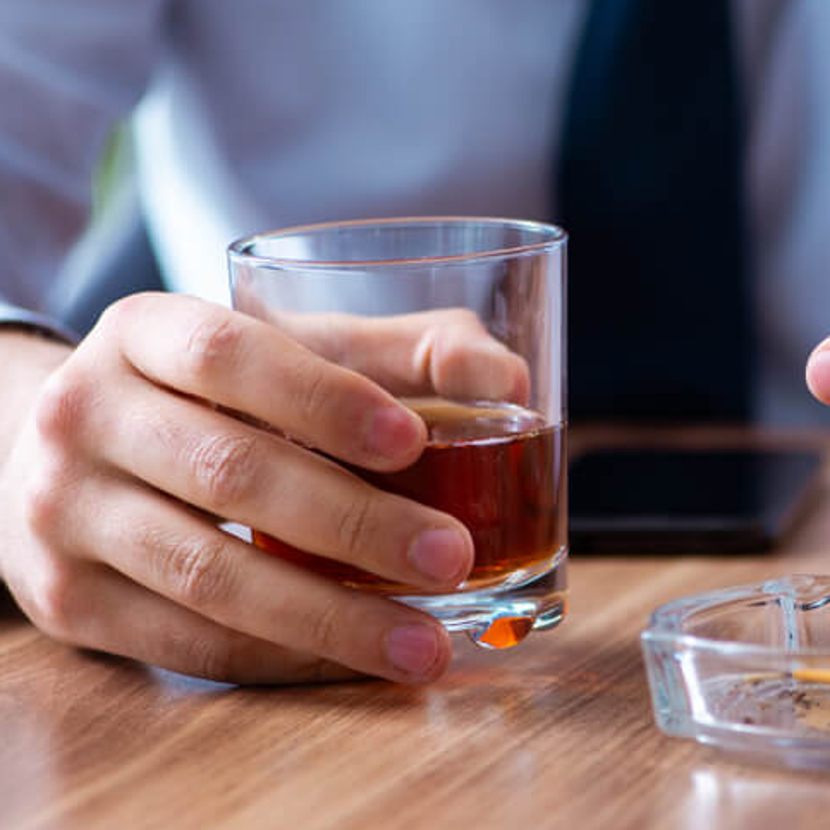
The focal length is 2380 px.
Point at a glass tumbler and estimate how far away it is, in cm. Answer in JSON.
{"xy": [449, 375], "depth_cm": 55.8}
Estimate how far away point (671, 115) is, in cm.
86.8
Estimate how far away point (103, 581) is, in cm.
57.4
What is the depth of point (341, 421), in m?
0.527
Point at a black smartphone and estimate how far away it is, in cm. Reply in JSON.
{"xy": [684, 499], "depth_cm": 72.1}
